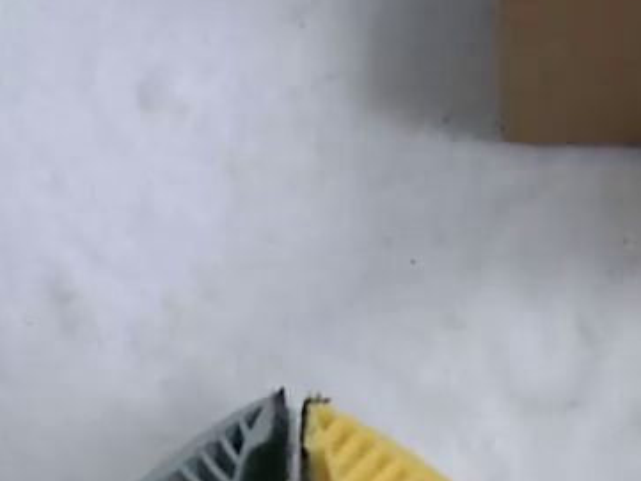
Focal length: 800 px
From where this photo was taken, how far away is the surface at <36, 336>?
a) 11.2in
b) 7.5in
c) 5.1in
b
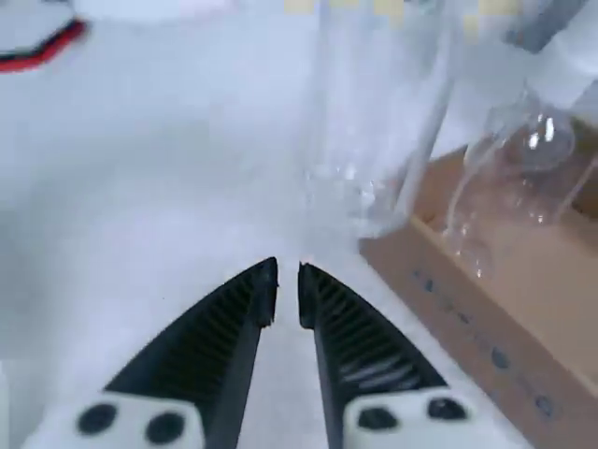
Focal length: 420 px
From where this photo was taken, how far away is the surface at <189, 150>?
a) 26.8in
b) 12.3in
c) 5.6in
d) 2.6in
b
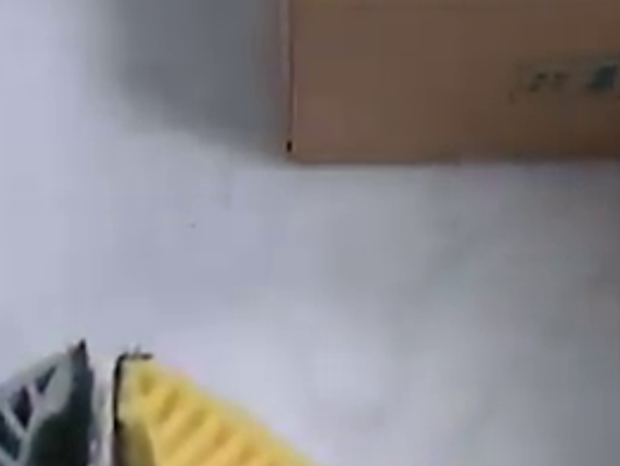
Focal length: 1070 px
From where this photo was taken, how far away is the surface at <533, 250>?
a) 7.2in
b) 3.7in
a
